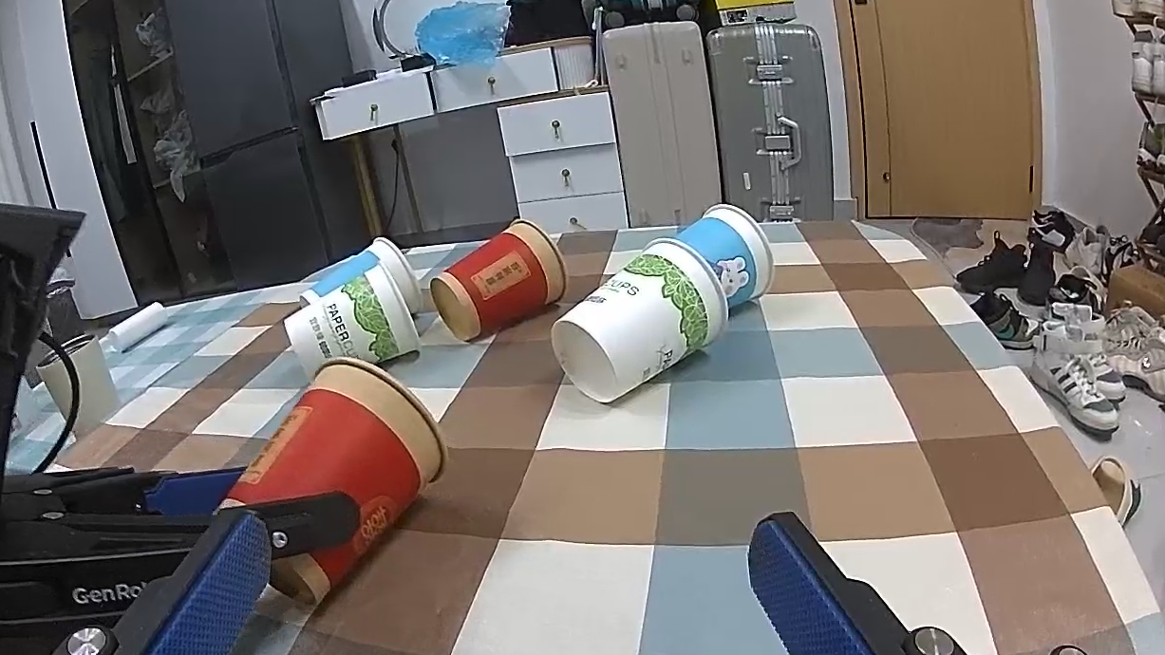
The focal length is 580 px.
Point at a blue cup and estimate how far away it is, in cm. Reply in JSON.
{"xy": [727, 239], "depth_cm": 36.1}
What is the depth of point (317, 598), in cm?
20.6
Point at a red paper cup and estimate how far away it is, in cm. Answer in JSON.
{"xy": [511, 278], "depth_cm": 41.6}
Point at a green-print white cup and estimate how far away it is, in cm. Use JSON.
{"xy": [659, 308], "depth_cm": 30.3}
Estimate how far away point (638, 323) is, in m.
0.299
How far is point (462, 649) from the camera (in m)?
0.191
